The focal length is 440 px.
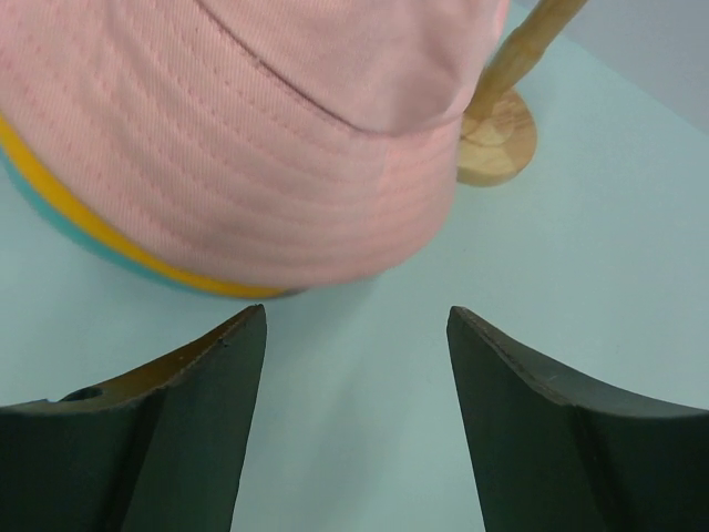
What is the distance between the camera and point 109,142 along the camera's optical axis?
15.5 centimetres

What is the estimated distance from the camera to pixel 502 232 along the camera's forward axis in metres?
0.412

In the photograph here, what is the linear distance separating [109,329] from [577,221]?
439mm

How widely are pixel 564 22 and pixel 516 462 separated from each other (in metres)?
0.357

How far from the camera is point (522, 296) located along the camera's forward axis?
1.276ft

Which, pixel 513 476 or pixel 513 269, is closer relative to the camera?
pixel 513 476

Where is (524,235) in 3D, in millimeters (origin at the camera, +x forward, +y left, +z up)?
(419, -163, 25)

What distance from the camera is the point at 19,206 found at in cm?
29.1

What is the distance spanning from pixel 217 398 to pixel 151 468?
31 mm

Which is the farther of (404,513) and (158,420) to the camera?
(404,513)

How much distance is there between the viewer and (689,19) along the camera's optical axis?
1.710ft

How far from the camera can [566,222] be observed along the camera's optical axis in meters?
0.444

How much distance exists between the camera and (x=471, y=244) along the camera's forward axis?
396 millimetres

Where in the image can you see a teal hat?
(33, 197)

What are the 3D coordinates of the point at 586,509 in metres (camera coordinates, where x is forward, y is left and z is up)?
(0.065, -0.035, -0.038)

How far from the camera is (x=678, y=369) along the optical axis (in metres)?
0.412

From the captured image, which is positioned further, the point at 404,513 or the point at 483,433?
the point at 404,513

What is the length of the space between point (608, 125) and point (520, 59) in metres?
0.252
